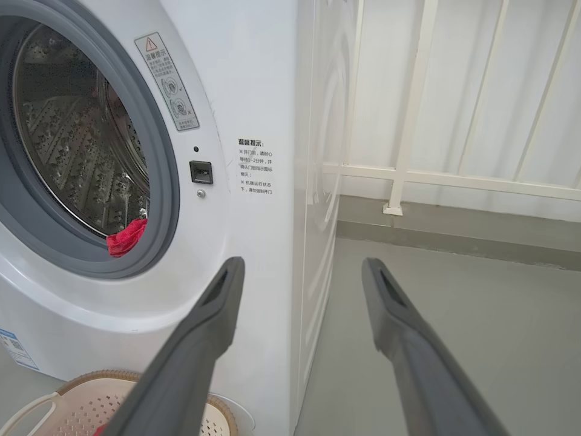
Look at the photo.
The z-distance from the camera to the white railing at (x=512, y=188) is 106.4 centimeters.
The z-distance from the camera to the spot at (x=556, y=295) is 85.2 centimeters.
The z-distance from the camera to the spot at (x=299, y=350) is 39.3 centimeters.
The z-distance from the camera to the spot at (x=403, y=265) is 100.2 centimeters.
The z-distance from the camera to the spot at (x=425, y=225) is 112.2 centimeters.
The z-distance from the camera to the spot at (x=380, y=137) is 121.2 centimeters.
